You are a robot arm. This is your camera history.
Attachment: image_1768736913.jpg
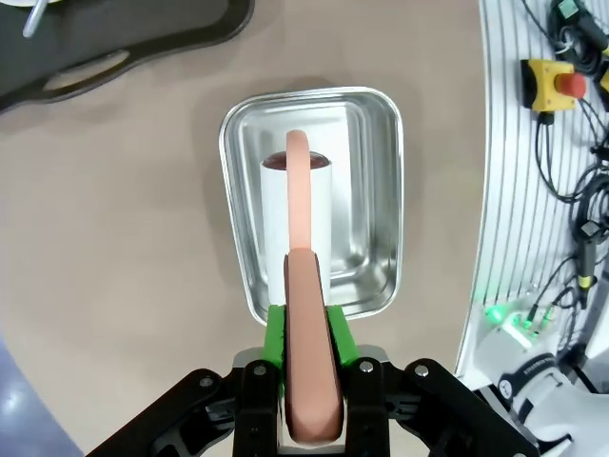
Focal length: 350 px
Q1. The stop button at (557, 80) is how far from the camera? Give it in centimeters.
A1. 37.0 centimetres.

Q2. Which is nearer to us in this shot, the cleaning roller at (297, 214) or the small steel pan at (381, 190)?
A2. The cleaning roller.

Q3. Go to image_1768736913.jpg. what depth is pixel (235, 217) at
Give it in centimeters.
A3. 23.9 centimetres.

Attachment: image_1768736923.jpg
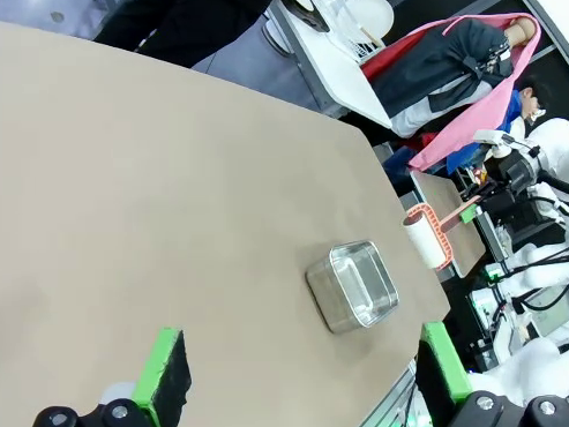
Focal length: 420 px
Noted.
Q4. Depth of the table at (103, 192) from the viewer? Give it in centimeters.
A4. 39.8 centimetres.

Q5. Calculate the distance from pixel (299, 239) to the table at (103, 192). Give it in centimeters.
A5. 33.4 centimetres.

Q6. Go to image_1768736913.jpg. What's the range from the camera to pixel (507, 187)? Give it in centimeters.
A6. 49.8 centimetres.

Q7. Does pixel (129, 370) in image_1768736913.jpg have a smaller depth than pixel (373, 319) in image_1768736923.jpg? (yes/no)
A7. Yes.

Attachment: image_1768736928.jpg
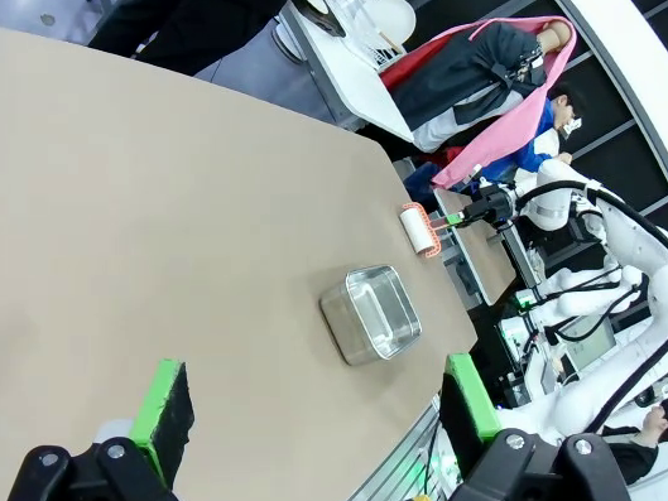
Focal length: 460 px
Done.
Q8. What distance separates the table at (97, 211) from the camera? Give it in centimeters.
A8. 38.1 centimetres.

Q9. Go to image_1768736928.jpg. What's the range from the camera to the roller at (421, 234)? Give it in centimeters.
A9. 104.5 centimetres.

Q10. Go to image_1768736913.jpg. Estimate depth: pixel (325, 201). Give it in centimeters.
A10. 20.7 centimetres.

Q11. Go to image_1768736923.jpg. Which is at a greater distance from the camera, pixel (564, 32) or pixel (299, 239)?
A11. Pixel (564, 32).

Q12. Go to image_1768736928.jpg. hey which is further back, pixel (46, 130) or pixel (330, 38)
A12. Pixel (330, 38).

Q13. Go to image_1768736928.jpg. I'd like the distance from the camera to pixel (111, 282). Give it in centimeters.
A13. 36.2 centimetres.

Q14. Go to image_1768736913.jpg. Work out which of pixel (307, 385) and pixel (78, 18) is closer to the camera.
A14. Pixel (307, 385).

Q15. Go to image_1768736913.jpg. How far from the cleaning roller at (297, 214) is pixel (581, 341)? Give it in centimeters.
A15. 103.6 centimetres.

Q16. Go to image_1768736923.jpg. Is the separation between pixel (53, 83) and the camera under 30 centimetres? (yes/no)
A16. No.

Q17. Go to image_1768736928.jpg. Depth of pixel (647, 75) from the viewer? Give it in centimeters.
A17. 351.3 centimetres.

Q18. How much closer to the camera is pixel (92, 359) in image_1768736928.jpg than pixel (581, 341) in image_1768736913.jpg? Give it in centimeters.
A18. 41.8 centimetres.

